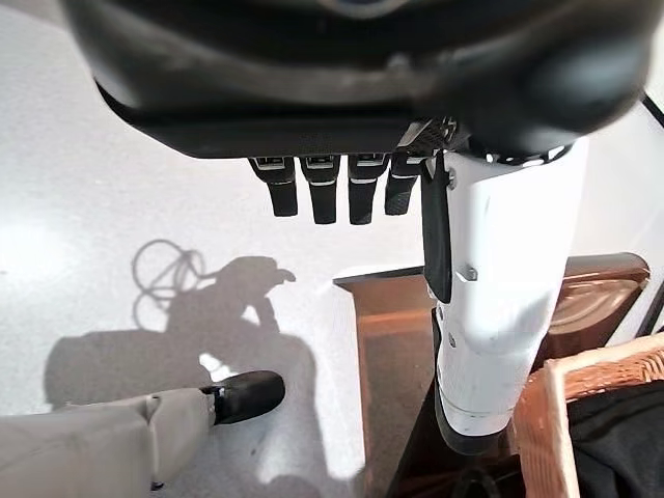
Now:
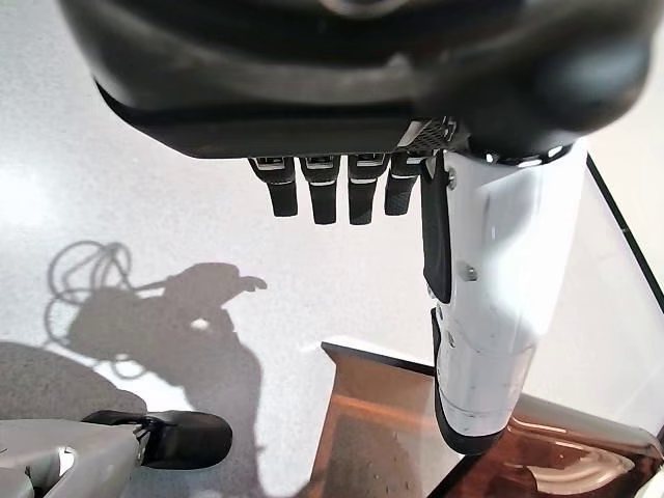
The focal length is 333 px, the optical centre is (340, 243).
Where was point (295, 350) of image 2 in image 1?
[311, 294]
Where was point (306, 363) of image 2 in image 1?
[325, 302]
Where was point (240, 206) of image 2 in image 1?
[212, 188]
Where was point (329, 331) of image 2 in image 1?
[336, 268]
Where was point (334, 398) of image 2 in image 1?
[359, 321]
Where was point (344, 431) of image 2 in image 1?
[378, 343]
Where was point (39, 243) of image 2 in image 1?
[57, 285]
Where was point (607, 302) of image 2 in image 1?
[604, 143]
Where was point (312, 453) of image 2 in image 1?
[356, 368]
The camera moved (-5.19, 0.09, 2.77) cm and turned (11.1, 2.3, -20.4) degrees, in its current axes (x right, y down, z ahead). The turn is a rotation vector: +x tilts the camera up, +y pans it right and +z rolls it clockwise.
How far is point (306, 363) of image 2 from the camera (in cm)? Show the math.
In image 1: (325, 302)
Lens distortion: small
Corrected for the turn = (325, 302) rotated by (-11.1, -2.3, 20.4) degrees = (278, 359)
Disparity in x = 278 - 306 = -28 px
Pixels from centre = 278 - 340 = -62 px
Depth = (focal length · move right - pixels from centre · move ahead) / disparity = (333 · (-5.19) - (-62) · 2.77) / (-28) = (-1728.27 - (-171.74)) / (-28) = -1556.53 / (-28) = 55.6 cm
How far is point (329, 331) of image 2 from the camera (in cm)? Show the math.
In image 1: (336, 268)
Lens distortion: small
Corrected for the turn = (336, 268) rotated by (-11.1, -2.3, 20.4) degrees = (302, 328)
Disparity in x = 302 - 329 = -27 px
Pixels from centre = 302 - 340 = -38 px
Depth = (focal length · move right - pixels from centre · move ahead) / disparity = (333 · (-5.19) - (-38) · 2.77) / (-27) = (-1728.27 - (-105.26)) / (-27) = -1623.01 / (-27) = 60.1 cm
